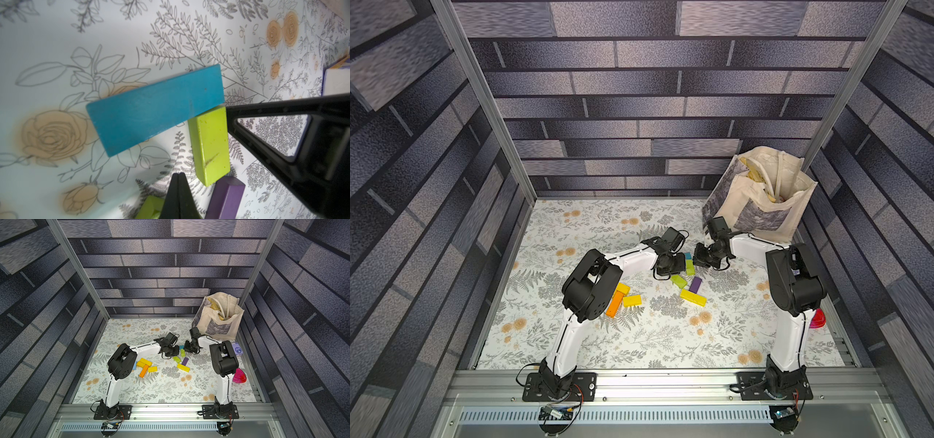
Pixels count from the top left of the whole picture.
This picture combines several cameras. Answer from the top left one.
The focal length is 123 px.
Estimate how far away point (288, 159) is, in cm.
8.8
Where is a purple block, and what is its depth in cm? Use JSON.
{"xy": [225, 199], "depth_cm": 11.8}
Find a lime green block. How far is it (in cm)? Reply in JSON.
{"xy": [209, 144], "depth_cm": 9.8}
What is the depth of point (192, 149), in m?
0.11
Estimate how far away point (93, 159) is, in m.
0.08
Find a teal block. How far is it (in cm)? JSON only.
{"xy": [155, 109], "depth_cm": 7.4}
